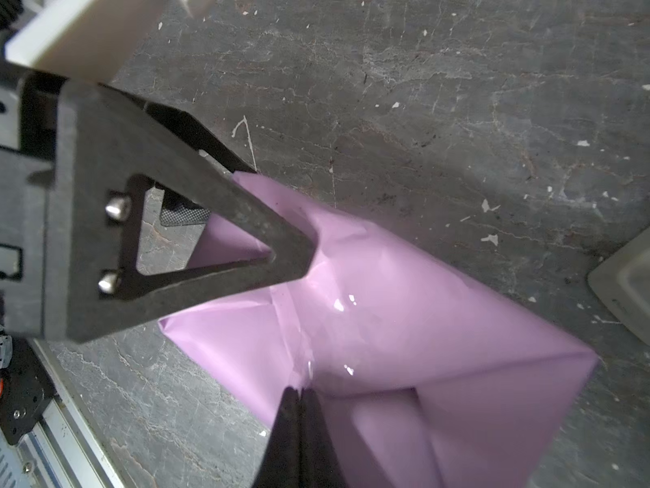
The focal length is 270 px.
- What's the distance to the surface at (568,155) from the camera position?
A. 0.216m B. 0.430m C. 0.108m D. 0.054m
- A
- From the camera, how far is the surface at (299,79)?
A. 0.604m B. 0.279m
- B
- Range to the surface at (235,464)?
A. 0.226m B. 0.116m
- A
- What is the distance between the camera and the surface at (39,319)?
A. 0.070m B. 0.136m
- A
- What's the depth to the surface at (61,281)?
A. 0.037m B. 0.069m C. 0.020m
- B
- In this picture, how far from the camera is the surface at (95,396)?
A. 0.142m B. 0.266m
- B
